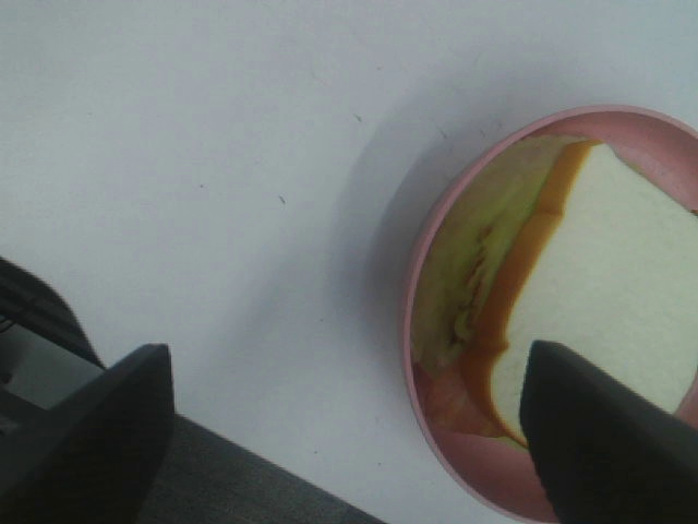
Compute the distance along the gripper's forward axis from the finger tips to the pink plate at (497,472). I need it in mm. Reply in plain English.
Ignoring sideways offset, the pink plate is ahead of the fingertips along the gripper's pointing direction by 121mm.
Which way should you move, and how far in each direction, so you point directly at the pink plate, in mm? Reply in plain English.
The sideways and vertical offset from the gripper's axis to the pink plate is 80mm to the right and 142mm down.
